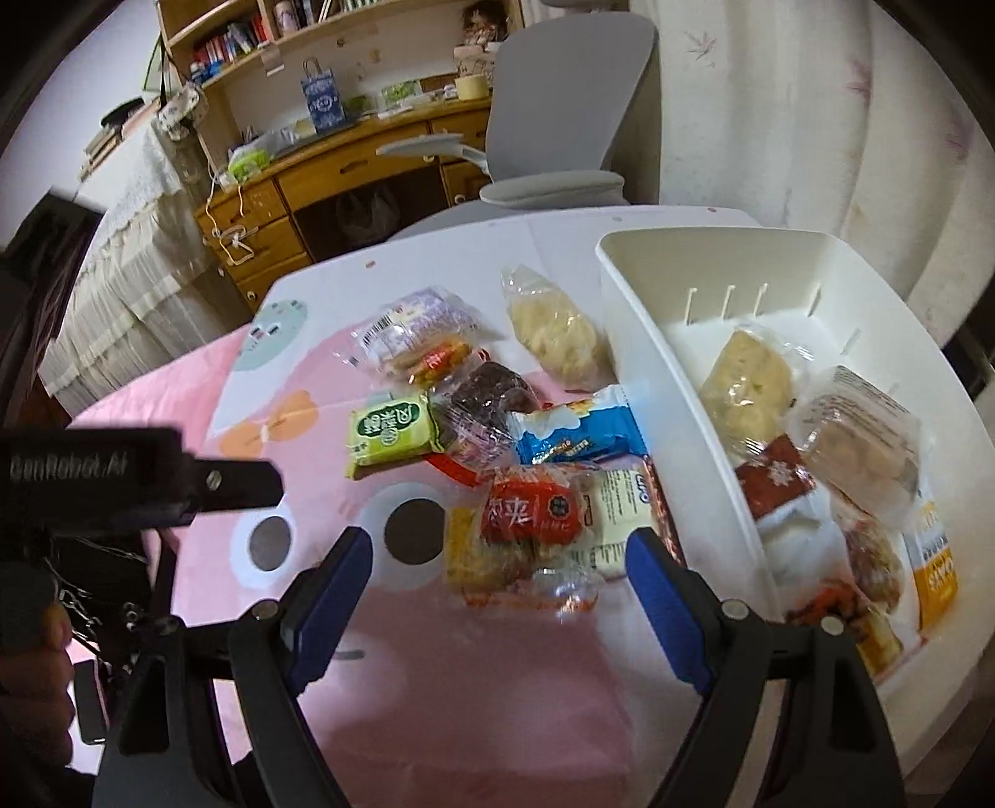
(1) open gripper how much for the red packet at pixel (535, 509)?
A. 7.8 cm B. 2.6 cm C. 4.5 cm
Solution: C.
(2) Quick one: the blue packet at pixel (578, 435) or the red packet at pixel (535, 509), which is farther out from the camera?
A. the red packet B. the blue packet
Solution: B.
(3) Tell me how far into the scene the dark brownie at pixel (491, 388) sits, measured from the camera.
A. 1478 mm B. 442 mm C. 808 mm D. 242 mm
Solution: D.
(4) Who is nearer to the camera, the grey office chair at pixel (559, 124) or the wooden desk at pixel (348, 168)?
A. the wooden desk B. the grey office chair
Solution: B.
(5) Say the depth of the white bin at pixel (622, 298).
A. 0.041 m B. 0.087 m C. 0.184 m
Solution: C.
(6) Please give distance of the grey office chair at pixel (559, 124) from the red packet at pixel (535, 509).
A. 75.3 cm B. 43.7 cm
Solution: A.
